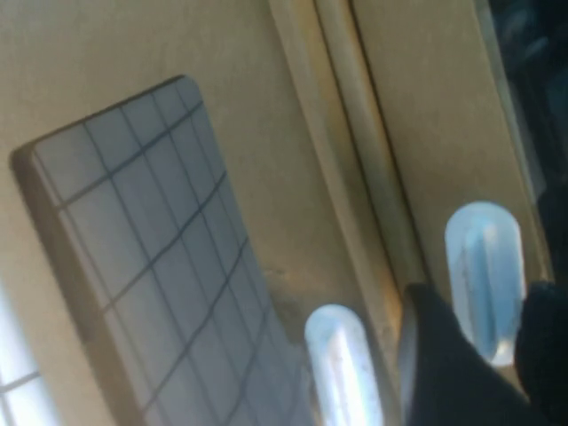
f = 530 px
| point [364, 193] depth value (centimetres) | 14.2 |
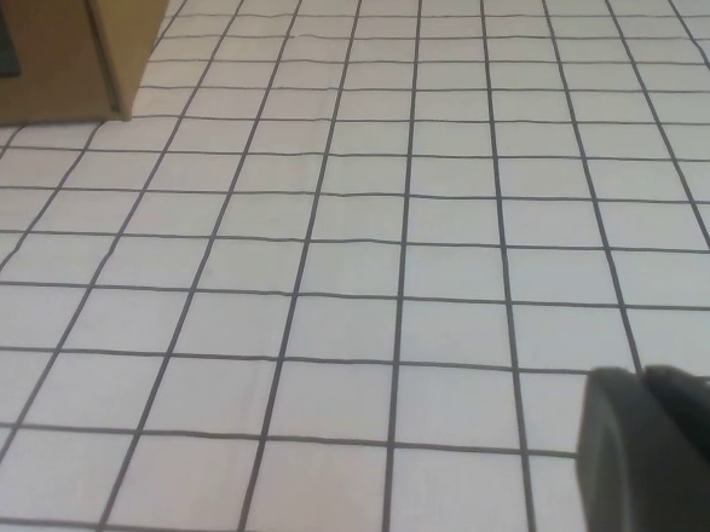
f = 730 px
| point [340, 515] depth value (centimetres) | 24.5 |
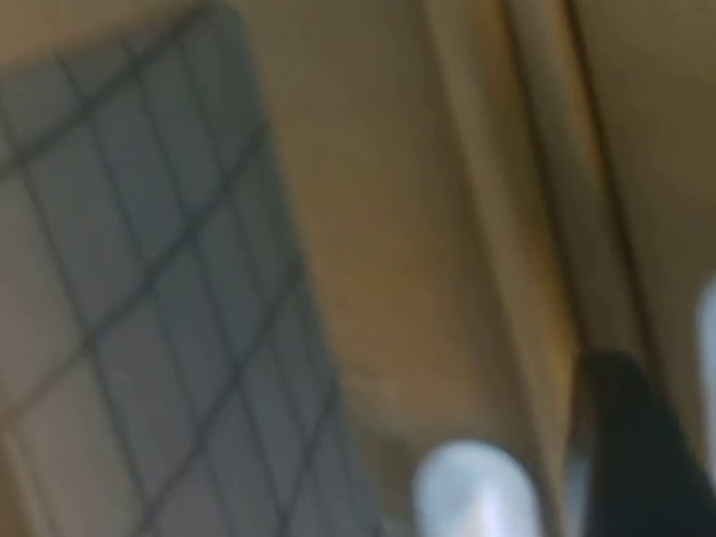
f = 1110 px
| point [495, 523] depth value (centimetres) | 15.6 |
